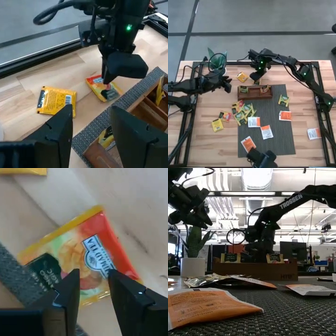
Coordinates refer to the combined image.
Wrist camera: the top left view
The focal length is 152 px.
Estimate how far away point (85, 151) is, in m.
0.244
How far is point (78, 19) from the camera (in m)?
2.202
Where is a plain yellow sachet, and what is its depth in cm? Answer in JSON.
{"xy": [55, 101], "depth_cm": 30.8}
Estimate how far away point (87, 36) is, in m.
0.270
